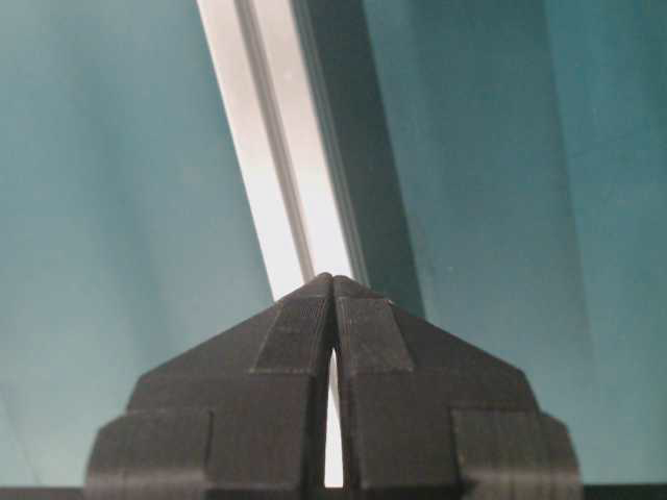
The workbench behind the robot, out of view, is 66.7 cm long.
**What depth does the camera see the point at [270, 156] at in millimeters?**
I'd estimate 225 millimetres.

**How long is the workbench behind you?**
66.7 cm

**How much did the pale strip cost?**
I can't tell what it cost from a photo.

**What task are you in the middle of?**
It isn't clear, but my closed gripper may be approaching or moving along the pale grooved strip.

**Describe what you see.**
A dark gripper with its jaws together points toward a pale, grooved strip running between smooth blue-green surfaces.

